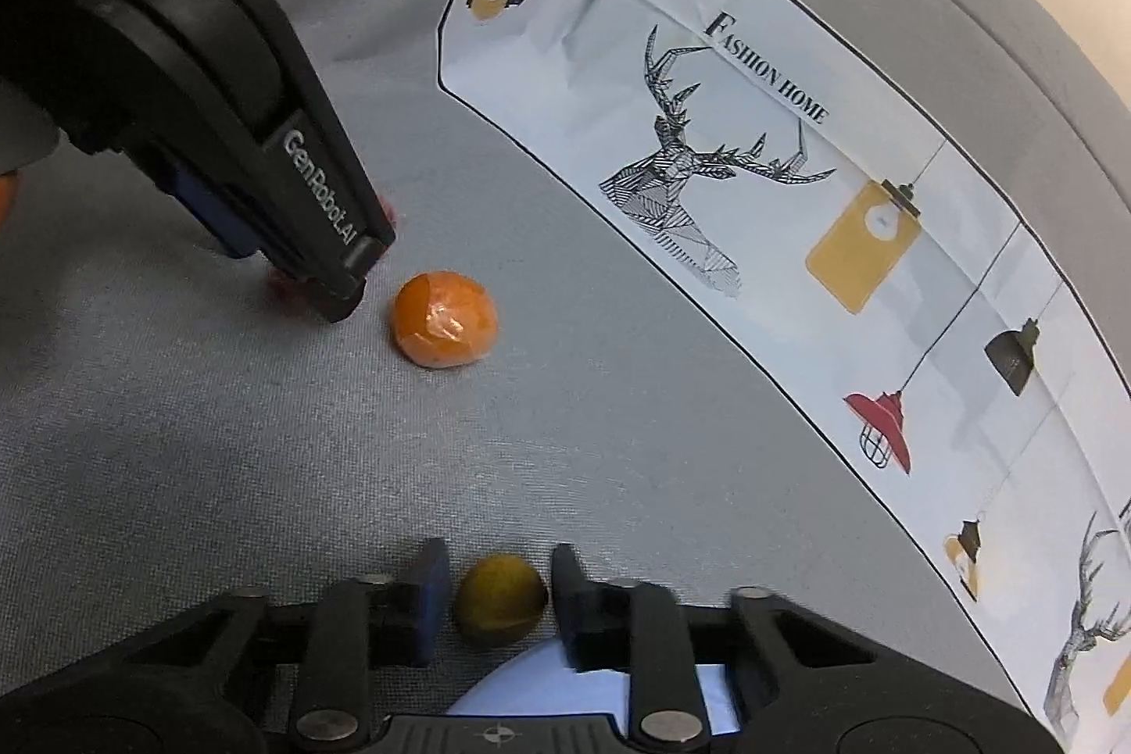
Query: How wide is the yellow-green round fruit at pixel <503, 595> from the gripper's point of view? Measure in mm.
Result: approx. 28 millimeters
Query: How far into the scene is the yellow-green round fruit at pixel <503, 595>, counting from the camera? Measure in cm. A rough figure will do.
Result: approx. 16 centimeters
